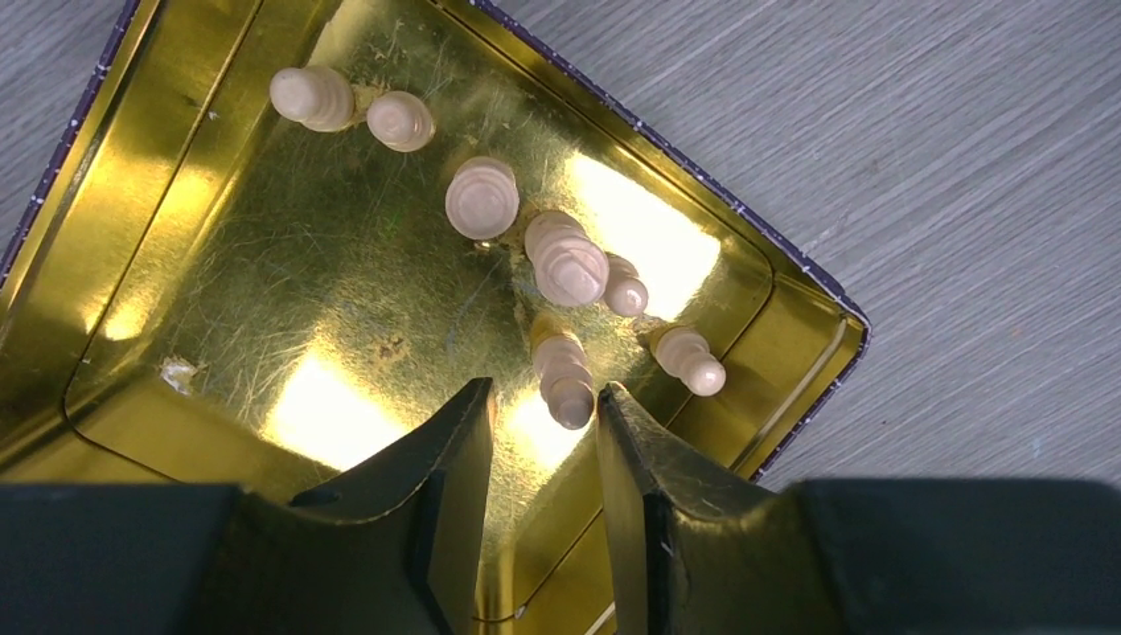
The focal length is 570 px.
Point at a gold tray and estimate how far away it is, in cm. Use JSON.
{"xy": [254, 304], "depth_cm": 17.3}
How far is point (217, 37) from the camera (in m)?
0.139
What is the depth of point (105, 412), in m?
0.178
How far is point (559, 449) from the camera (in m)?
0.200
